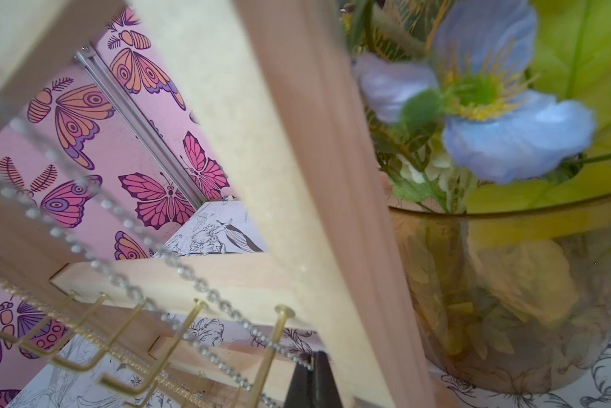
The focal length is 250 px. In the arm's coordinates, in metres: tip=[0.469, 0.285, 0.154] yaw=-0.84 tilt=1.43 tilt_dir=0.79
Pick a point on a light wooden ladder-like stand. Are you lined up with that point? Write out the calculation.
Light wooden ladder-like stand: pixel (253, 76)
Where the gripper would land, going straight down: (312, 368)
Gap right in the picture ≈ 0.029 m, ignoring height (the point only appears left of the landing spot because of the viewpoint)
Gap up in the picture ≈ -0.011 m, ignoring height (the point only appears above the landing spot because of the viewpoint)
Picture right, in the arm's axes = (cos(yaw), sin(yaw)) = (cos(-0.84), sin(-0.84)) = (0.667, -0.745)
Picture up, in the arm's axes = (-sin(yaw), cos(yaw)) = (0.745, 0.667)
Move = gap right × picture right + gap up × picture up = 0.029 × (0.667, -0.745) + (-0.011) × (0.745, 0.667) = (0.011, -0.029) m
Target = tip + move = (0.469, 0.285) + (0.011, -0.029) = (0.480, 0.256) m
Length of the move = √(0.011² + (-0.029)²) = 0.031 m
Lined up (within 0.02 m)? 0.031 ≥ 0.02, so no
